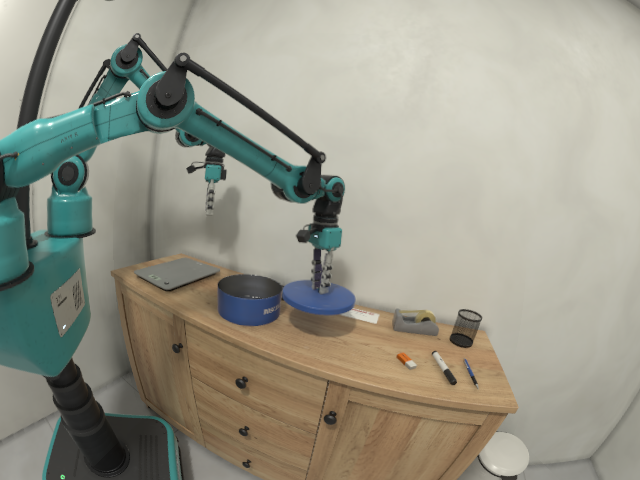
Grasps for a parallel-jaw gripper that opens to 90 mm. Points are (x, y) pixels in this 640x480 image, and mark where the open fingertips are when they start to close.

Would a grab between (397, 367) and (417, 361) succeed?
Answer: Yes

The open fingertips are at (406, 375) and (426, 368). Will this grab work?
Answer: No

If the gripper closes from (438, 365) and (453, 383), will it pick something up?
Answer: No

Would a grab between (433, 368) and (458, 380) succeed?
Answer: Yes

